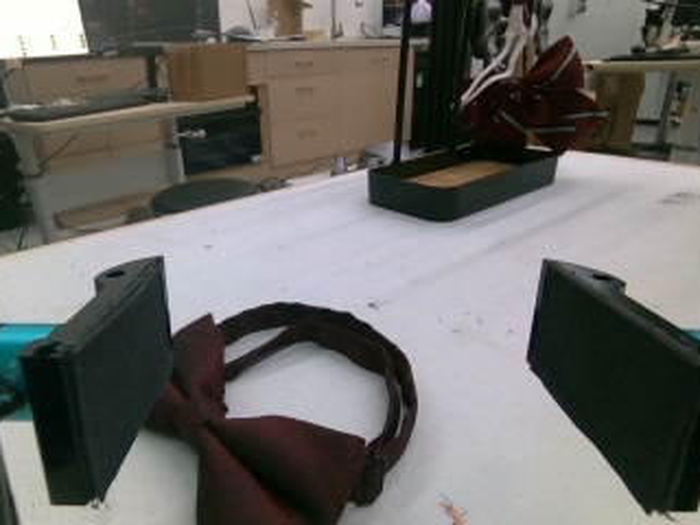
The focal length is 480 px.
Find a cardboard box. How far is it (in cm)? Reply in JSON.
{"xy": [206, 66], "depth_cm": 157.9}
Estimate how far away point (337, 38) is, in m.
3.184
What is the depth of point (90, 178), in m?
1.827
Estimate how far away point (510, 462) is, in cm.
16.8
